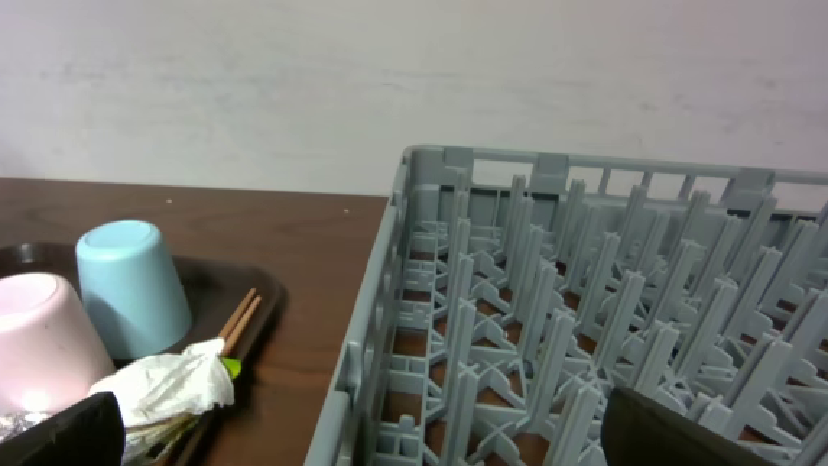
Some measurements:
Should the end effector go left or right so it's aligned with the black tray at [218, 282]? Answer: Left
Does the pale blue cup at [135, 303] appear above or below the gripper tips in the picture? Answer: Above
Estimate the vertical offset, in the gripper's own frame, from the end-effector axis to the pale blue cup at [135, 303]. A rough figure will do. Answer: Down 9 cm
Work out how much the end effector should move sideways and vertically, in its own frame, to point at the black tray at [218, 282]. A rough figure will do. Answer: Left 13 cm, down 13 cm
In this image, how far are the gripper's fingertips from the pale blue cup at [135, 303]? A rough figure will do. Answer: 28 cm
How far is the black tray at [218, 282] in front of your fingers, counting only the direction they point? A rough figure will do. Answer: 31 cm
